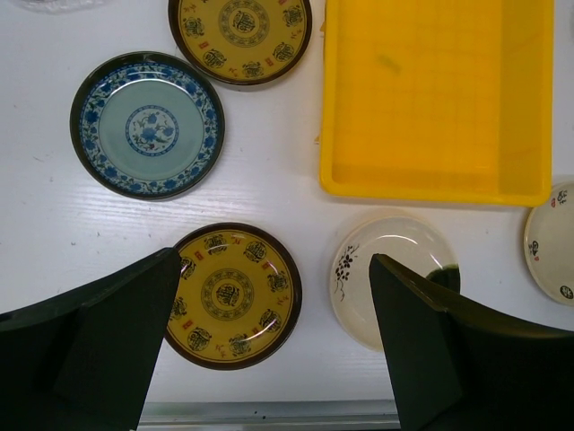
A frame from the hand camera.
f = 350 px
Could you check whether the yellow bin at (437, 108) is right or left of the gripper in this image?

right

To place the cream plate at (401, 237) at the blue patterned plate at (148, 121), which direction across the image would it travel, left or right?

left

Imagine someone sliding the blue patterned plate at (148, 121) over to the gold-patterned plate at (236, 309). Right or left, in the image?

right

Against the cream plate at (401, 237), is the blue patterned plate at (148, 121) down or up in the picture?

up

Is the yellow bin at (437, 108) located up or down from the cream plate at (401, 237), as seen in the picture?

up

